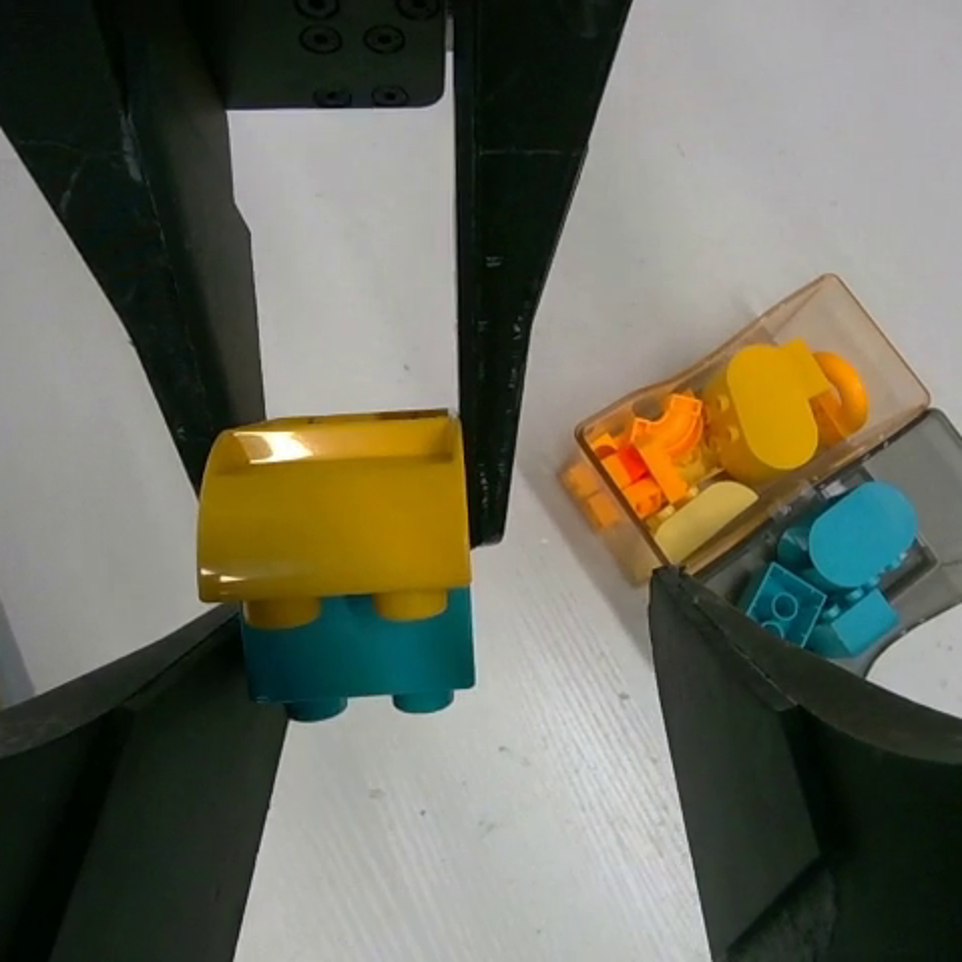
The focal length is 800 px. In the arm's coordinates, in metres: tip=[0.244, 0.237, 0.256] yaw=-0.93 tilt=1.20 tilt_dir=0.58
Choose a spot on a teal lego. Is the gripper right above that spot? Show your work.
Teal lego: pixel (354, 651)
Going straight down, the gripper lands at: (476, 588)
Gap right in the image ≈ -0.020 m
Gap up in the image ≈ -0.017 m
Image right, in the arm's axes = (cos(yaw), sin(yaw)) = (cos(-0.93), sin(-0.93)) = (0.598, -0.802)
Image up, in the arm's axes = (-sin(yaw), cos(yaw)) = (0.802, 0.598)
Move = gap right × image right + gap up × image up = -0.020 × (0.598, -0.802) + (-0.017) × (0.802, 0.598) = (-0.026, 0.006) m
New position = tip + move = (0.244, 0.237) + (-0.026, 0.006) = (0.218, 0.243) m
Distance to move = √((-0.026)² + 0.006²) = 0.027 m
Lined up (within 0.02 m)? 0.027 ≥ 0.02, so no
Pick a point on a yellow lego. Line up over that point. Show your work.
Yellow lego: pixel (320, 505)
Going straight down, the gripper lands at: (476, 588)
Gap right in the image ≈ -0.025 m
Gap up in the image ≈ -0.001 m
Image right, in the arm's axes = (cos(yaw), sin(yaw)) = (cos(-0.93), sin(-0.93)) = (0.598, -0.802)
Image up, in the arm's axes = (-sin(yaw), cos(yaw)) = (0.802, 0.598)
Move = gap right × image right + gap up × image up = -0.025 × (0.598, -0.802) + (-0.001) × (0.802, 0.598) = (-0.016, 0.019) m
New position = tip + move = (0.244, 0.237) + (-0.016, 0.019) = (0.228, 0.256) m
Distance to move = √((-0.016)² + 0.019²) = 0.025 m
Already lined up (within 0.02 m)? 0.025 ≥ 0.02, so no
